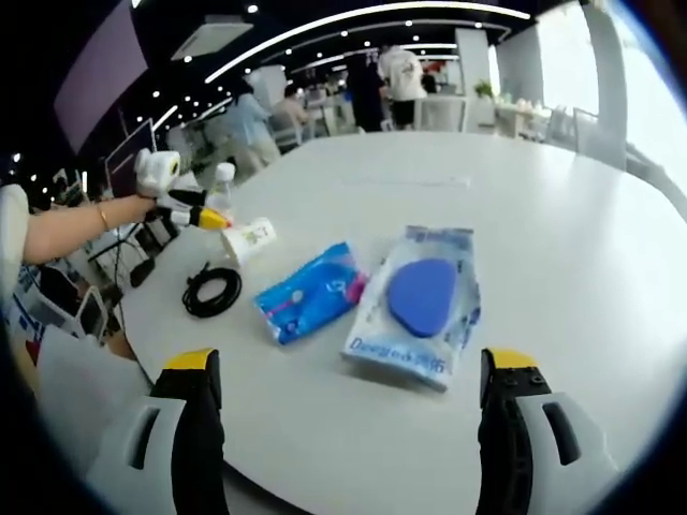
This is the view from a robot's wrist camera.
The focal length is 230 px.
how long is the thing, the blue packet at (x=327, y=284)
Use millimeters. 121 mm
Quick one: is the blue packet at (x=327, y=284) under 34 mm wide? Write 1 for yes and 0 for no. 0
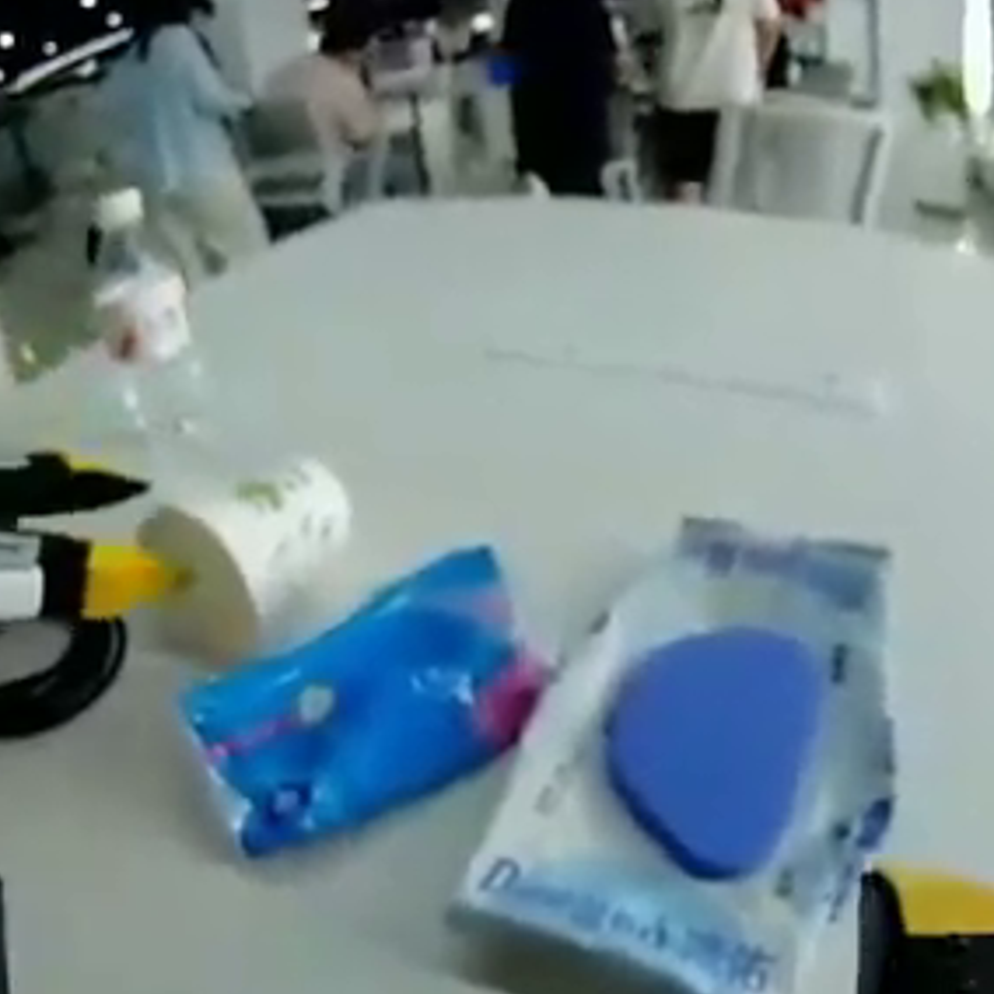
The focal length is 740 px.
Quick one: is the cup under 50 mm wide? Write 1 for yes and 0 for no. 0
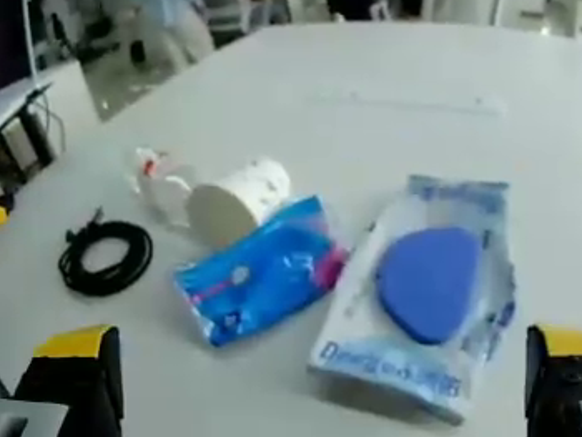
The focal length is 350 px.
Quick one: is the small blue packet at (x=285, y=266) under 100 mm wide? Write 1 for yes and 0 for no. 1
